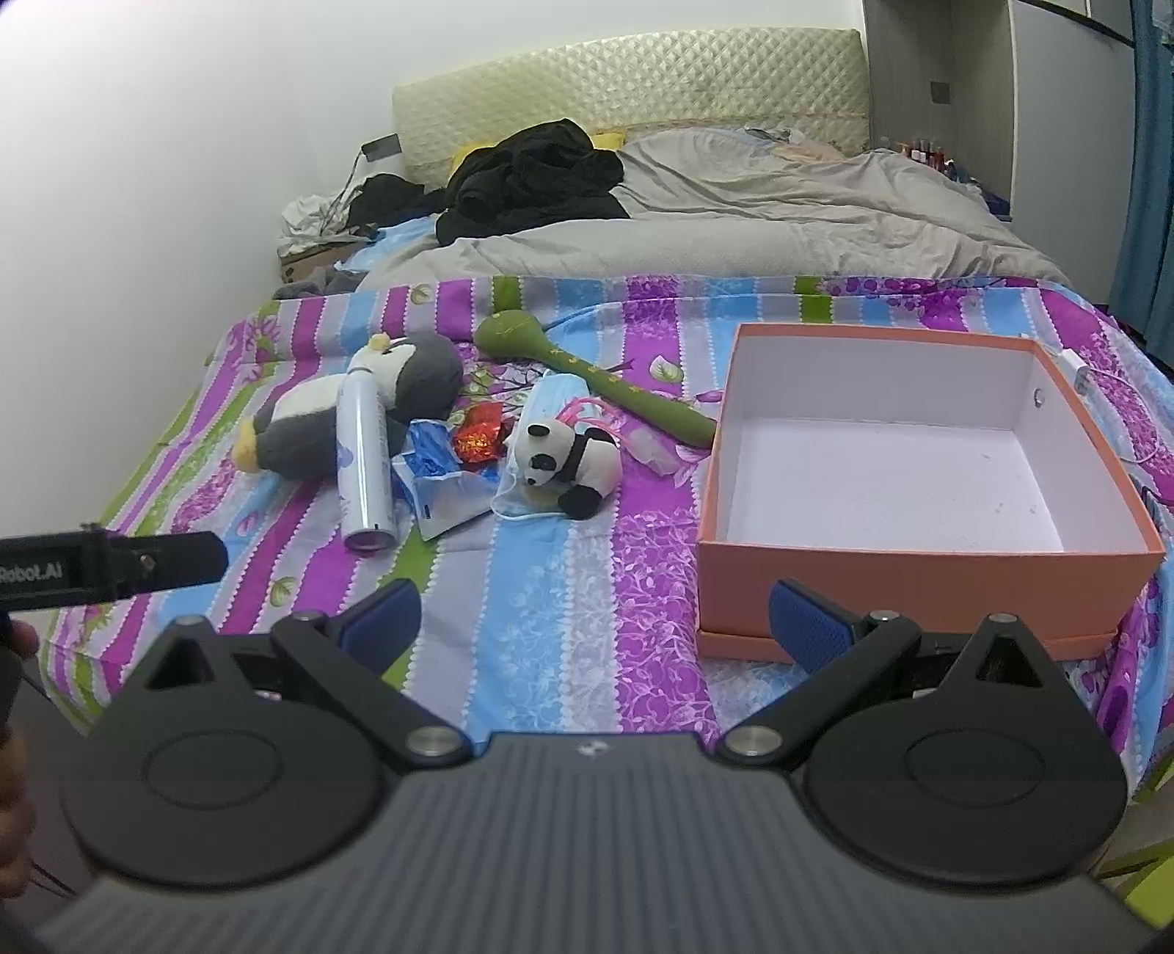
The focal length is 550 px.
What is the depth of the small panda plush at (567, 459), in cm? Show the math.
Real span: about 10.1 cm
Endpoints: (527, 428), (611, 492)
Span in pixels = sqrt((611 - 527)^2 + (492 - 428)^2) = 106 px
Distance = focal length * real span / span in pixels = 550 * 10.1 / 106 = 52.4 cm
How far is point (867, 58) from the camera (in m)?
1.44
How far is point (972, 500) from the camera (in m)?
0.43
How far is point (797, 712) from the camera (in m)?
0.07
